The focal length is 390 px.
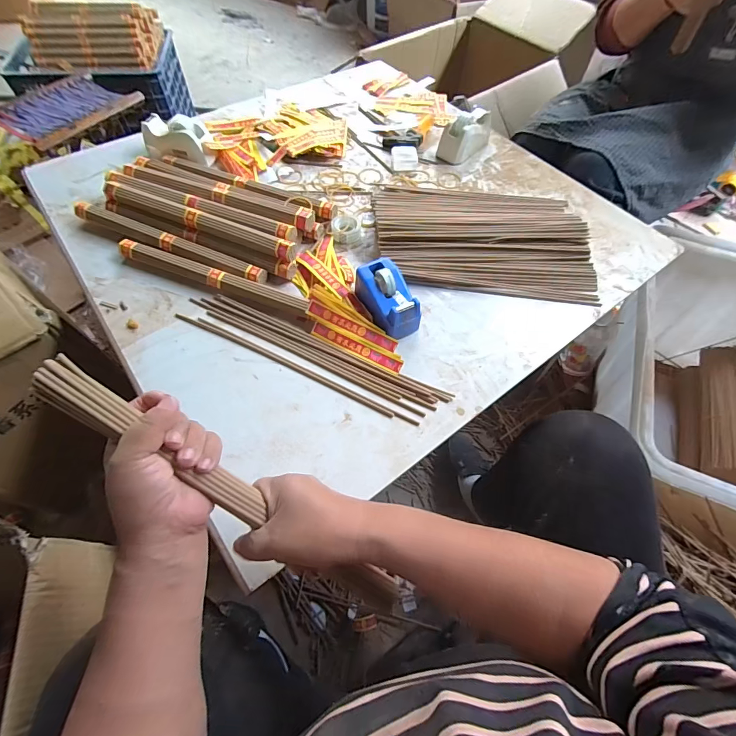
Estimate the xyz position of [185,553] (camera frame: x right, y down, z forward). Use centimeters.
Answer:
(-13.0, 13.2, 27.5)

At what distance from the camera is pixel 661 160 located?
0.736 m

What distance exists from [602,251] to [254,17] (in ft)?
7.606

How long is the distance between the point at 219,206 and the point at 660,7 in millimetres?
852

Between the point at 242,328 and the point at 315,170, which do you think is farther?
the point at 315,170

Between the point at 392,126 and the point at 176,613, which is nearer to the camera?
the point at 176,613

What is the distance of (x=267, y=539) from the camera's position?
282 millimetres

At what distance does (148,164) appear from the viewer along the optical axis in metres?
0.623

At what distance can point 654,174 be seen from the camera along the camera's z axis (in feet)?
2.434

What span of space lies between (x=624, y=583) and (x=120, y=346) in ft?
1.834

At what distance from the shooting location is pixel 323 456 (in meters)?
0.426

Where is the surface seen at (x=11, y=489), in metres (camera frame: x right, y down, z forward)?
(-0.612, 0.208, 0.662)

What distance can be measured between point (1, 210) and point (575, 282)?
4.516 ft

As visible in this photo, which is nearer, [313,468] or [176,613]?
[176,613]

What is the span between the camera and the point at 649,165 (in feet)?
2.389

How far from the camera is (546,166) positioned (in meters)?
0.721

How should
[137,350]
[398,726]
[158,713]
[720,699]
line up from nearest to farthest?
[720,699]
[398,726]
[158,713]
[137,350]

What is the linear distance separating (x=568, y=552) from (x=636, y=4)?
97.8cm

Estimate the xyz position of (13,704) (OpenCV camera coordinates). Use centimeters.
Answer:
(-30.2, 28.7, 32.9)

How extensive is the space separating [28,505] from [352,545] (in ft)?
2.499

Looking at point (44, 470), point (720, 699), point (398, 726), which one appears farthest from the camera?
point (44, 470)

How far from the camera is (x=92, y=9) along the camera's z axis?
110.4cm

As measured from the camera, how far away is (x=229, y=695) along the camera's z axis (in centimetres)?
32.7
